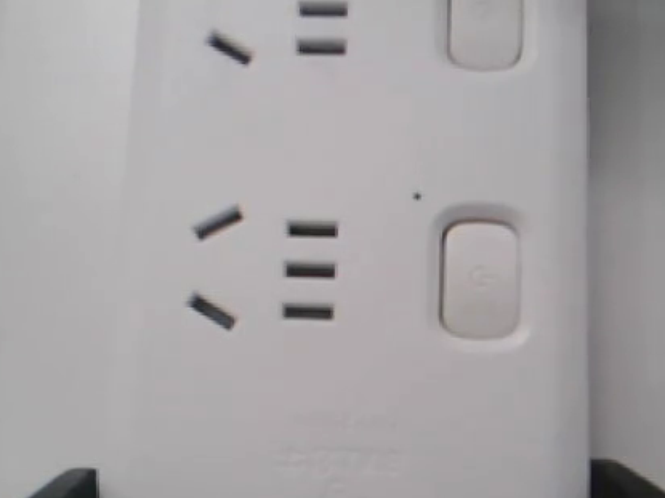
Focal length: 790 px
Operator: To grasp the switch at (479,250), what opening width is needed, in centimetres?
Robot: 1.1 centimetres
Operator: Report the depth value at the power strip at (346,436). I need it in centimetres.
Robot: 10.9 centimetres
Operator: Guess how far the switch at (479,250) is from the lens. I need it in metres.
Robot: 0.114 metres
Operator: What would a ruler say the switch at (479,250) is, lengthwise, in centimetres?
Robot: 1.7 centimetres
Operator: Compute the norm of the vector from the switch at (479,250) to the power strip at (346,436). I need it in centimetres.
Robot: 3.3 centimetres
